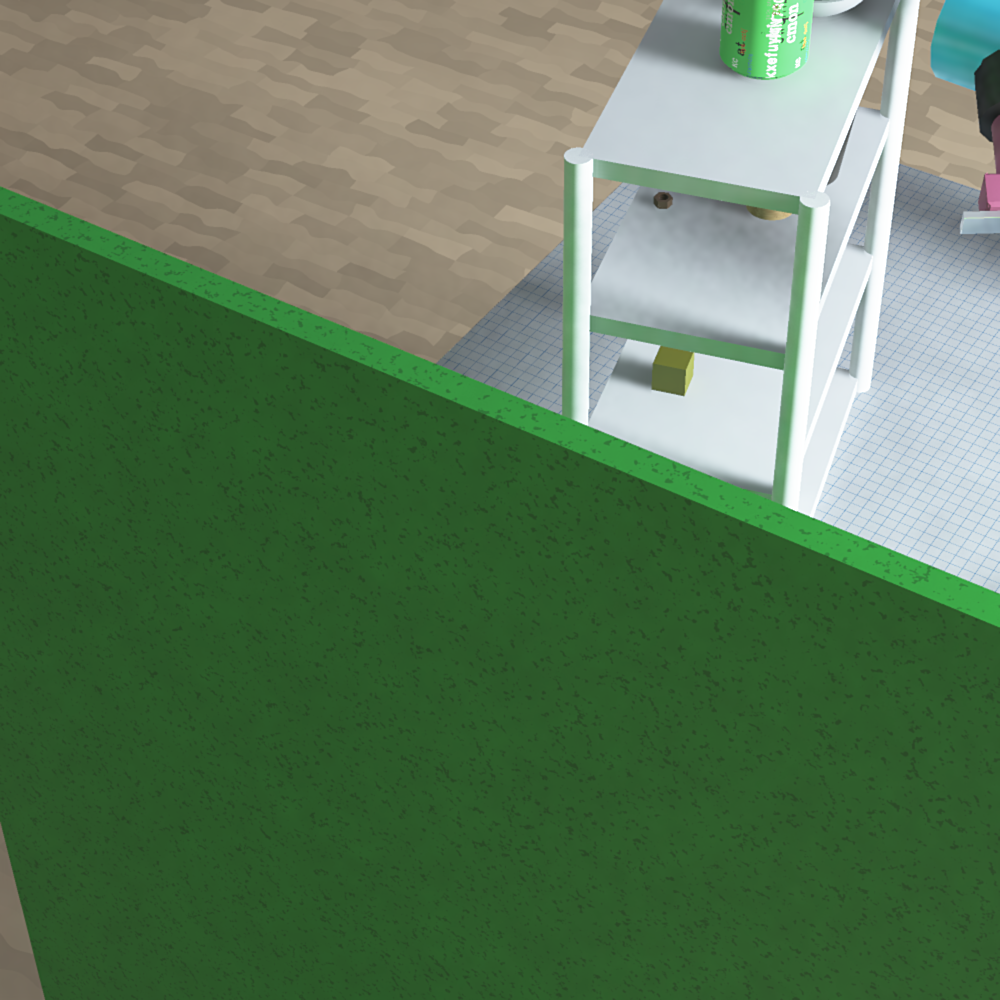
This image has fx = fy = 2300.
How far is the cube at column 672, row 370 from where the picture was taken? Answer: About 1.80 metres from the camera.
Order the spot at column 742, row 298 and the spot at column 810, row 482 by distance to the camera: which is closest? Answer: The spot at column 742, row 298 is the nearer one.
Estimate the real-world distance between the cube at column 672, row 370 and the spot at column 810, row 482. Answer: roughly 0.21 metres
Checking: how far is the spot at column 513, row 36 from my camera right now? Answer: Maybe 3.90 metres.
